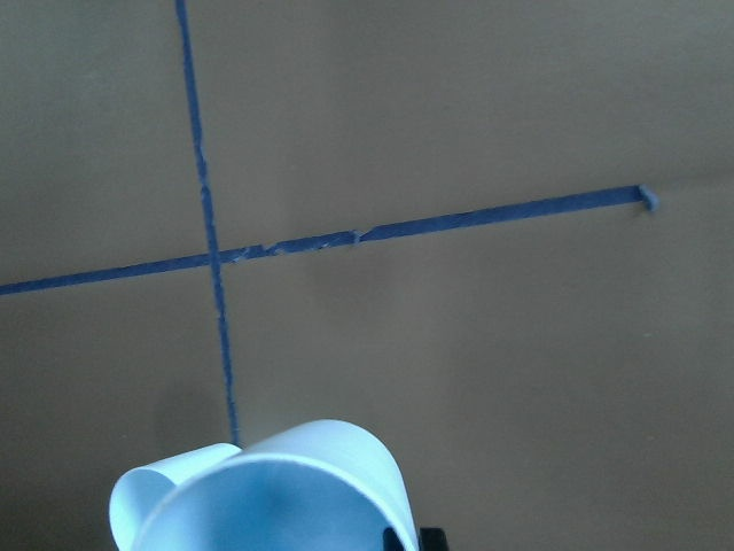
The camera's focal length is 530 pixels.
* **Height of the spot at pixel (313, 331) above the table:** 0 centimeters
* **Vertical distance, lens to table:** 35 centimeters
